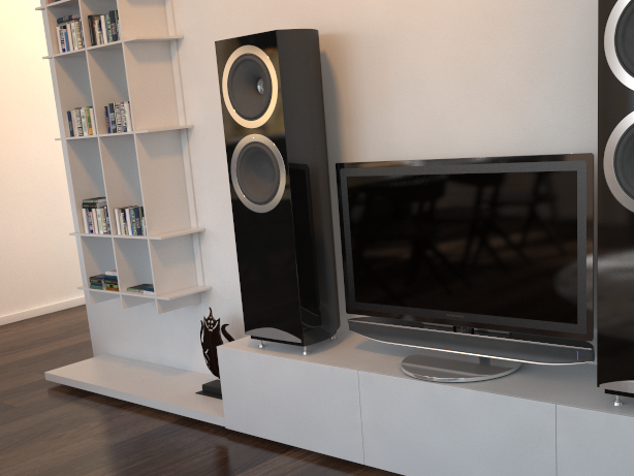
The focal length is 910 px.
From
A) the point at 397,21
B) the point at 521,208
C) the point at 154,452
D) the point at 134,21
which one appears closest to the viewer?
the point at 521,208

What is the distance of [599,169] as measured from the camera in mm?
2182

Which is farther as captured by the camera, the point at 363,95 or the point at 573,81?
the point at 363,95

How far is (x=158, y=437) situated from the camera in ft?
10.6

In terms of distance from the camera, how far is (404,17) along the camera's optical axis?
2.87 meters

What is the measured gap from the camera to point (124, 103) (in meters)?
3.54

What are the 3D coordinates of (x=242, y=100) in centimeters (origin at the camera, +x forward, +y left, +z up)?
(294, 24, 43)

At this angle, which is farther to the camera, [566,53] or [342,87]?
[342,87]

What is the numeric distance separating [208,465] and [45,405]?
3.69ft

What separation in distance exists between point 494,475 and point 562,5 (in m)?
1.25

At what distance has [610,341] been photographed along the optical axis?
2220 mm

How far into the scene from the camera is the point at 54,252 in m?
5.72

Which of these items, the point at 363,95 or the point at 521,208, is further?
the point at 363,95

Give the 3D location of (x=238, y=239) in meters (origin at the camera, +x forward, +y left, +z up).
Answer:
(3.04, 0.26, 0.00)

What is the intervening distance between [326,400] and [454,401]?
483mm

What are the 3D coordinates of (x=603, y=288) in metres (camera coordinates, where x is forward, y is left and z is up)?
(2.21, -0.67, -0.12)

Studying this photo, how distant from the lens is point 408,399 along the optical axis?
2.62m

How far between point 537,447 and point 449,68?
1.13 metres

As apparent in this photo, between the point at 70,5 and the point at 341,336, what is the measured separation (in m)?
1.77

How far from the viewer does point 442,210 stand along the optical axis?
104 inches

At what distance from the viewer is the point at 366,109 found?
3021mm

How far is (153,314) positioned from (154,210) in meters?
0.62

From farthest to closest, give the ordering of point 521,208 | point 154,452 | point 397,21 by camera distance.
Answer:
1. point 154,452
2. point 397,21
3. point 521,208
